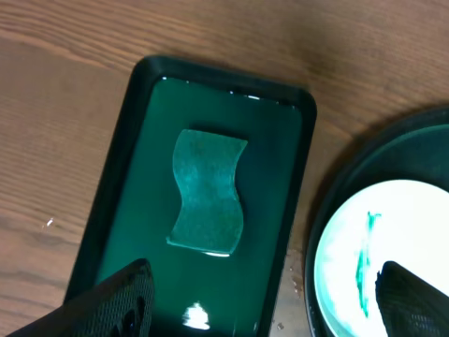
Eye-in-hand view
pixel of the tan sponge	not visible
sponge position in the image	(207, 191)
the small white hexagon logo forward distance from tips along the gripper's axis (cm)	no small white hexagon logo in view
